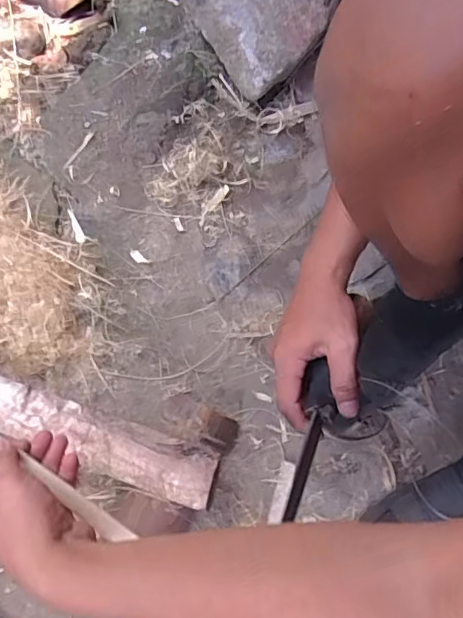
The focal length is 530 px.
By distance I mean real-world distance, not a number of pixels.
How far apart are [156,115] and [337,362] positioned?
465 millimetres

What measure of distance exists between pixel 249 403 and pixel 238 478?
0.281 feet

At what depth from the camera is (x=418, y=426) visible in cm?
65.5

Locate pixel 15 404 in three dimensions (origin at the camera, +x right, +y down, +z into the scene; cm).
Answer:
(-24.0, 10.5, 59.8)

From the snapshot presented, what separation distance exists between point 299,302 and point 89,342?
0.985ft

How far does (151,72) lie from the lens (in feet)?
2.558

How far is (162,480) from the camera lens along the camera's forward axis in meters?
0.549

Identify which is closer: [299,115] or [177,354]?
[177,354]

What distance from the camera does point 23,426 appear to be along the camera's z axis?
59.2 cm

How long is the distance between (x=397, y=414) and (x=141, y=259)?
377 millimetres

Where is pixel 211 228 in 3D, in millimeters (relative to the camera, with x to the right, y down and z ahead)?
(-28, -111, 722)

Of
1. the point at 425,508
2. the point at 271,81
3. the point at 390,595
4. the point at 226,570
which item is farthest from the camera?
the point at 271,81

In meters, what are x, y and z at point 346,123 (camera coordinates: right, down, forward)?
(0.055, -0.089, 0.247)

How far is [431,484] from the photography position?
58.4 cm

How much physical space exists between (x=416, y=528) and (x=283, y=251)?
17.62 inches

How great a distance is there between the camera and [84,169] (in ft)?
2.467

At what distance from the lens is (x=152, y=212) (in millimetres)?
730

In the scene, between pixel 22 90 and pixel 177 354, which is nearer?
pixel 177 354

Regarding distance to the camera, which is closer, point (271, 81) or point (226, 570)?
point (226, 570)

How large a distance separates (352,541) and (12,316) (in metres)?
0.498

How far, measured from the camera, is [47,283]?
657mm

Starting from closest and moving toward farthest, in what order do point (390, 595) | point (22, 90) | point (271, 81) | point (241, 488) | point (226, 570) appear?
point (390, 595) → point (226, 570) → point (241, 488) → point (271, 81) → point (22, 90)

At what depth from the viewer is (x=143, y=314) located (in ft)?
2.265
